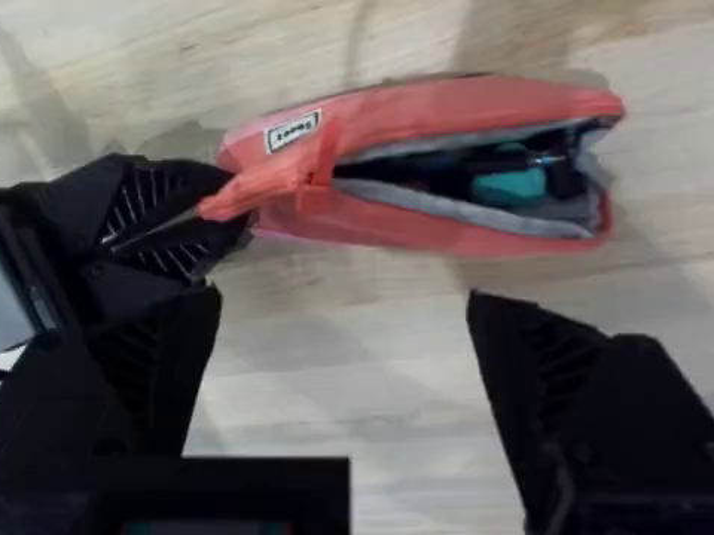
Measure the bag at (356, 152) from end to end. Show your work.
Real size ≈ 21.3 cm
Edges: (225, 139), (597, 177)
Size in pixels = √((597 − 225)² + (177 − 139)²) = 374 px
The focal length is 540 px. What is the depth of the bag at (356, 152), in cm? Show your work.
Depth = focal length × real size / size in pixels = 540 × 21.3 / 374 = 30.8 cm
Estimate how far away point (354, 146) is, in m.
0.256
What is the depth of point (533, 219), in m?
0.269
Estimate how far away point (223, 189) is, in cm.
28.1
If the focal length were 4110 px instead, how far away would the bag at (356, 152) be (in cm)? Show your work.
Depth = focal length × real size / size in pixels = 4110 × 21.3 / 374 = 234.1 cm
